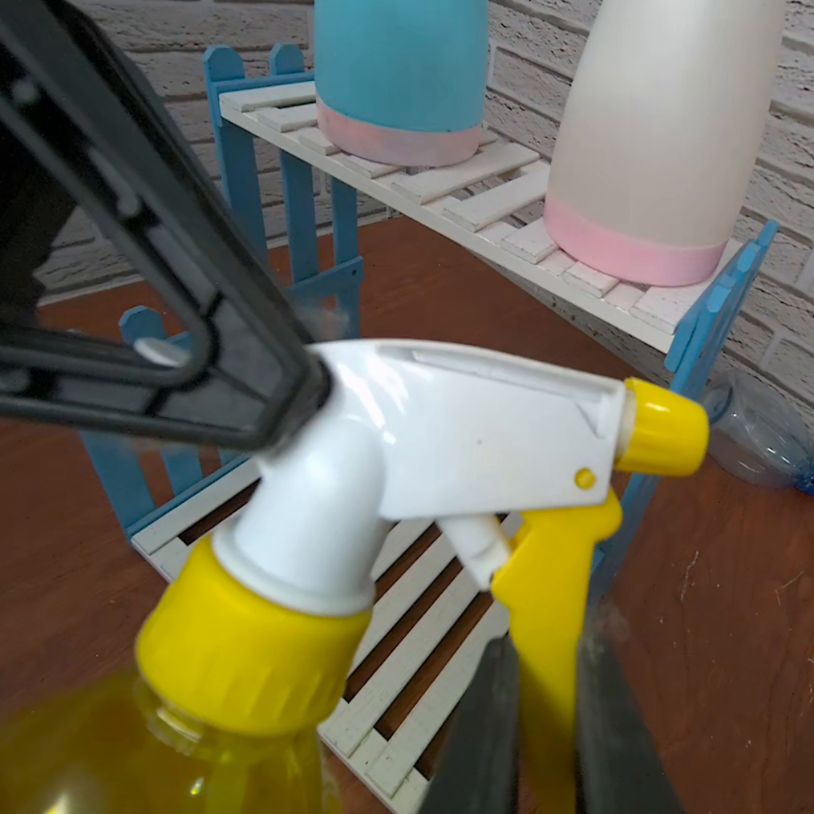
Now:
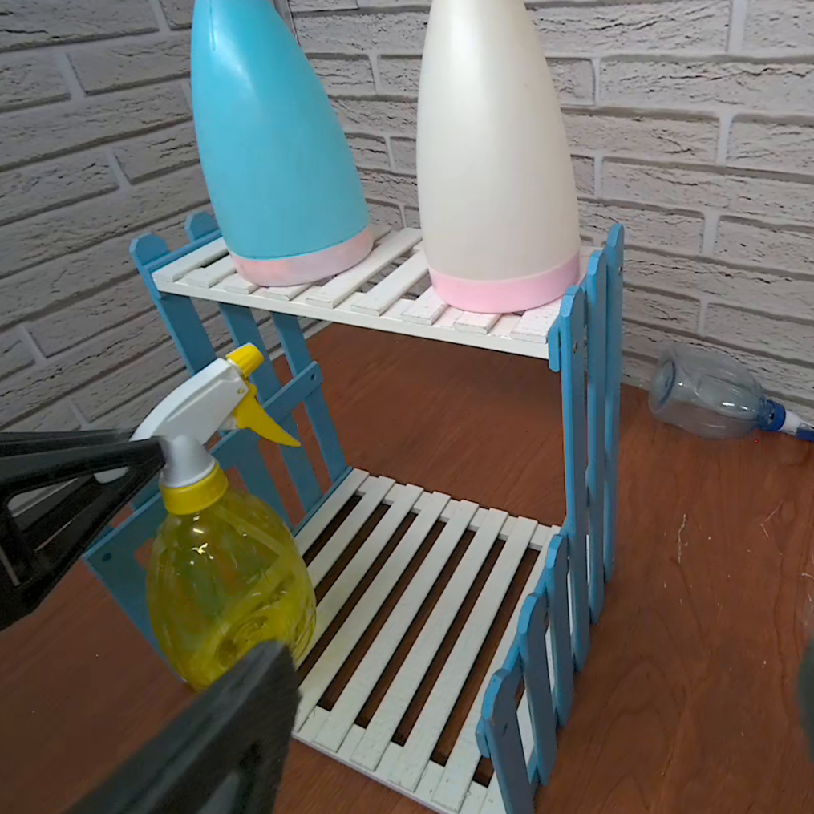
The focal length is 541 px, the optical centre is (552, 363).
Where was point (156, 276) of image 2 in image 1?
[224, 99]
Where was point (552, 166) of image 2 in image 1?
[750, 123]
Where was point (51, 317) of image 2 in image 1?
hidden
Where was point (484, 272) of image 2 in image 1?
[620, 224]
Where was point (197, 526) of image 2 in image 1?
moved
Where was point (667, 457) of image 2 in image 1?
[691, 483]
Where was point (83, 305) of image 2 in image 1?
hidden
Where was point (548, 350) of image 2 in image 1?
[672, 344]
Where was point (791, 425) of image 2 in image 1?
out of view
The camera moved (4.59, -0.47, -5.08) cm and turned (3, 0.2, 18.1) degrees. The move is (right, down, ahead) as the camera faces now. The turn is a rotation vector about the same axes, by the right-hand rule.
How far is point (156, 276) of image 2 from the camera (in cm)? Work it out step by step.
Match in image 1: (224, 99)
Lens distortion: small, but non-square pixels can throw off triangulation
Estimated depth: about 34.9 cm
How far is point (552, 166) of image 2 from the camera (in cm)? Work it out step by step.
Match in image 1: (750, 123)
Lens distortion: small, but non-square pixels can throw off triangulation
Estimated depth: about 26.6 cm
